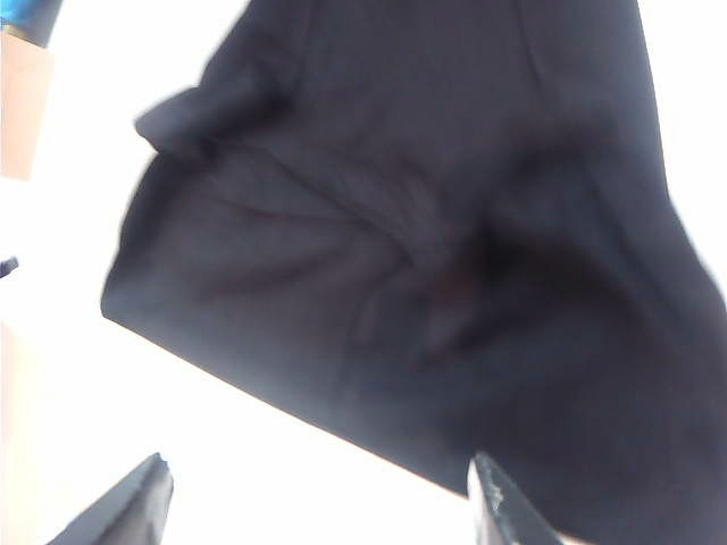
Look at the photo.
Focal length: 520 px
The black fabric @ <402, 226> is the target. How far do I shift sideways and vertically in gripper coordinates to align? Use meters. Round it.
It's 0.02 m right and 0.04 m down in the gripper's frame.

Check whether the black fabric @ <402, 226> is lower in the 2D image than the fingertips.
No.

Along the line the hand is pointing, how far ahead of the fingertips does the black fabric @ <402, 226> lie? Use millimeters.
Roughly 186 mm.

